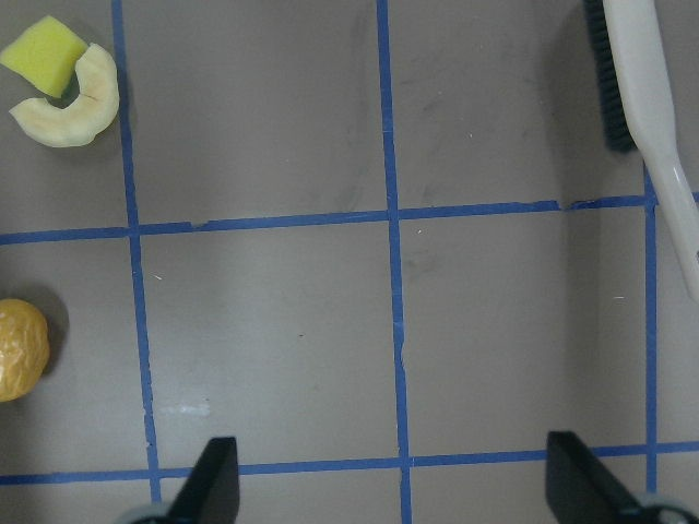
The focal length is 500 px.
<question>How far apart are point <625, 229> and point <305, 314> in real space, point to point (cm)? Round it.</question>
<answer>31</answer>
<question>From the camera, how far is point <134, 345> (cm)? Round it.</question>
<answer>48</answer>
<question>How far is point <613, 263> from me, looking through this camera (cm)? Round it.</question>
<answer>47</answer>
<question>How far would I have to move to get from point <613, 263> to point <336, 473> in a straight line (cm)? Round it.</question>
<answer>33</answer>
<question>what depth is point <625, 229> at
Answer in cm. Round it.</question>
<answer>47</answer>
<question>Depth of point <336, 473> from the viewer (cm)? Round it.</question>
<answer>49</answer>
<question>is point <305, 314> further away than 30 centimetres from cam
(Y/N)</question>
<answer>Y</answer>
